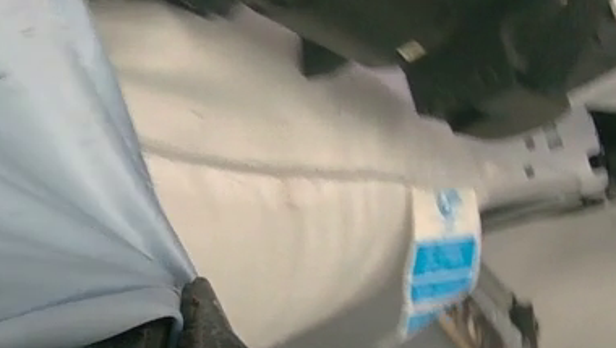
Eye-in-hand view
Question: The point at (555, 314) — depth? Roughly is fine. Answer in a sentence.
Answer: By my estimate, the point at (555, 314) is 1175 mm from the camera.

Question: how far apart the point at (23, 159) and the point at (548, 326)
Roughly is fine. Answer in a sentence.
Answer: Taking depth into account, the point at (23, 159) and the point at (548, 326) are 1181 mm apart.

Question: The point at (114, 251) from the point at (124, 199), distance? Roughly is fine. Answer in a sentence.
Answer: In the real scene, the point at (114, 251) and the point at (124, 199) are separated by 10 mm, point to point.

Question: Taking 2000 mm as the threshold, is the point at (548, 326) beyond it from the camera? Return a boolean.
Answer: false

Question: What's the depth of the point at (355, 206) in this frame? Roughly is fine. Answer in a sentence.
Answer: The depth of the point at (355, 206) is 282 mm.

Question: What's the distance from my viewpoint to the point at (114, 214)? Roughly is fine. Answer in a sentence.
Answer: From the viewpoint of this photo, the point at (114, 214) is 128 mm away.

